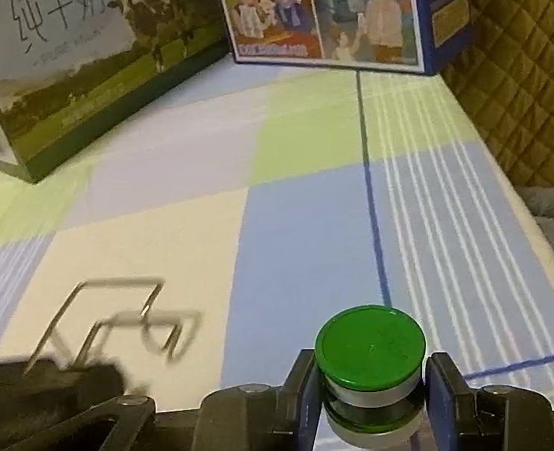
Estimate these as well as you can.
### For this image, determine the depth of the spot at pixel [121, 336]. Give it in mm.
Estimated at 273 mm.

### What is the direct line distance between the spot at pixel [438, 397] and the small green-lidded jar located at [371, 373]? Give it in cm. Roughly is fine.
Estimated: 2 cm.

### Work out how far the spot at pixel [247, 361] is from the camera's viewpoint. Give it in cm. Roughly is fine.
Estimated at 24 cm.

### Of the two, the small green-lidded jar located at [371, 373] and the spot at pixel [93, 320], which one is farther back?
I'd go with the spot at pixel [93, 320].

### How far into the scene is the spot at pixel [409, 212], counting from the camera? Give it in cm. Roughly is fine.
Around 29 cm.

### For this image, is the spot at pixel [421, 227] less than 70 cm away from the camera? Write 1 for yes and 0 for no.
1

